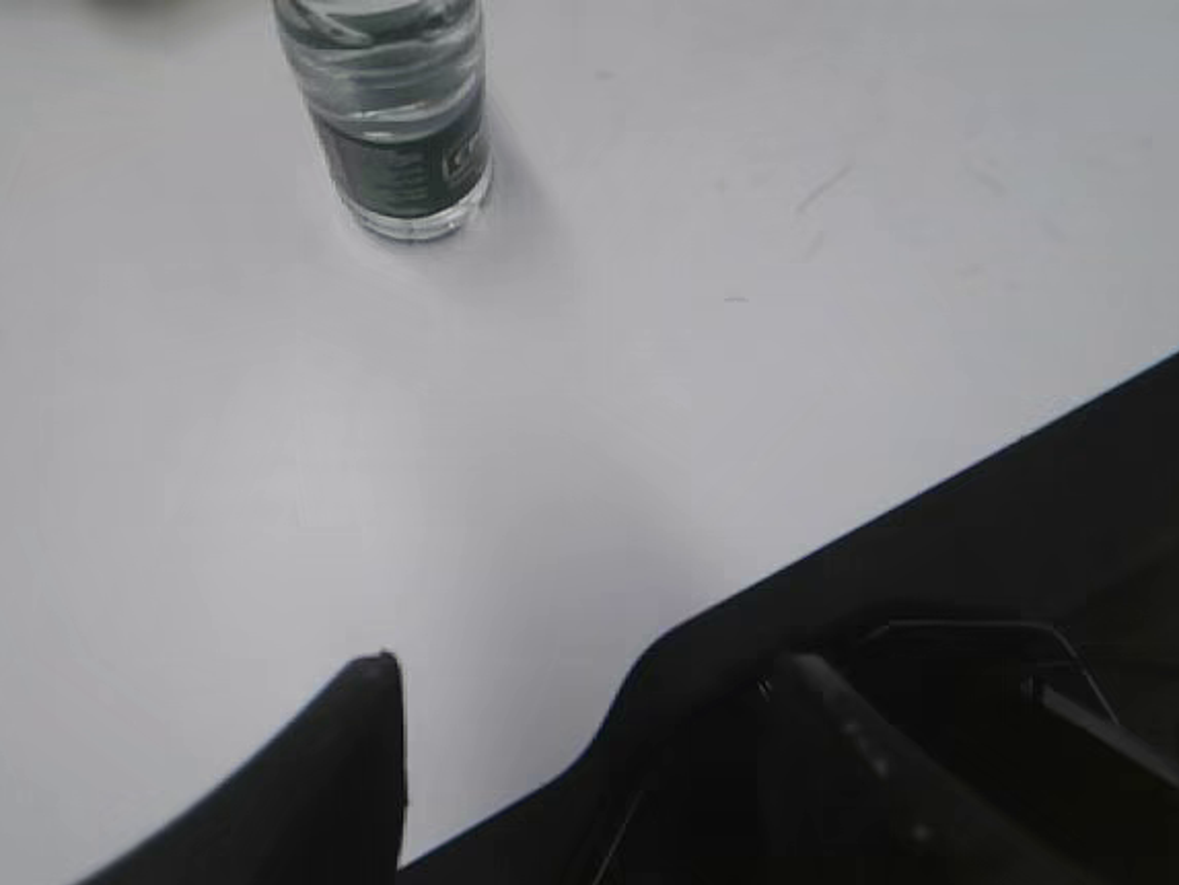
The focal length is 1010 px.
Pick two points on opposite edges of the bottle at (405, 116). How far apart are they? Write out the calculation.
True span: about 5.3 cm
Endpoints: (314, 122), (483, 112)
Span in pixels = sqrt((483 - 314)^2 + (122 - 112)^2) = 169 px
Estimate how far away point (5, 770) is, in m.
0.34
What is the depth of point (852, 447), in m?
0.38
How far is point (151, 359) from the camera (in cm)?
37.2
